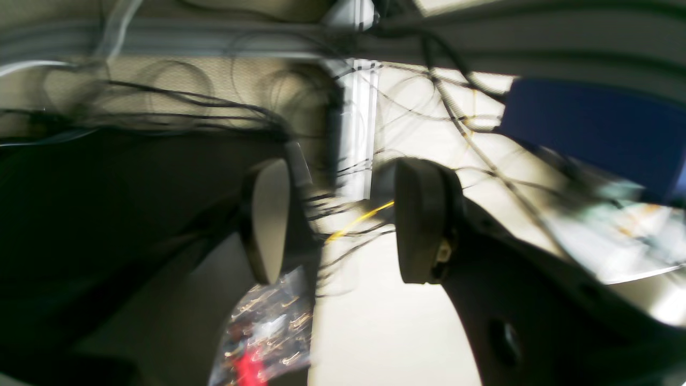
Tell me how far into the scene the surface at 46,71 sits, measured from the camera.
51.1 centimeters
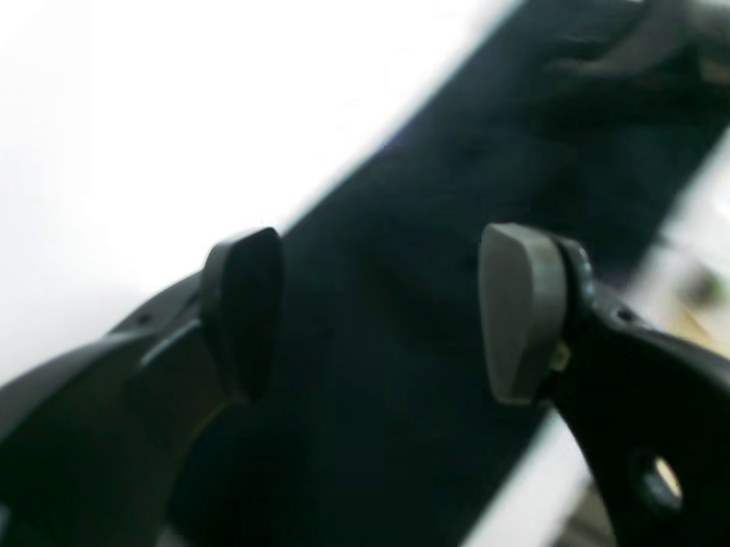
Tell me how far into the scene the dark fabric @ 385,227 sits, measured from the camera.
24.2 centimeters
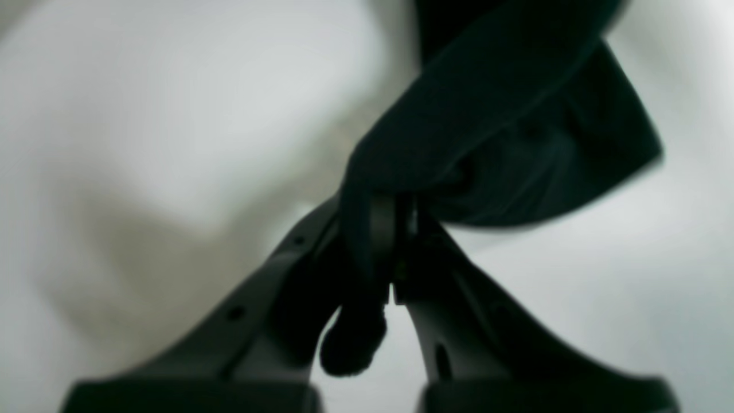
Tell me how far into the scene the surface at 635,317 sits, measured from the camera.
21.4 centimeters
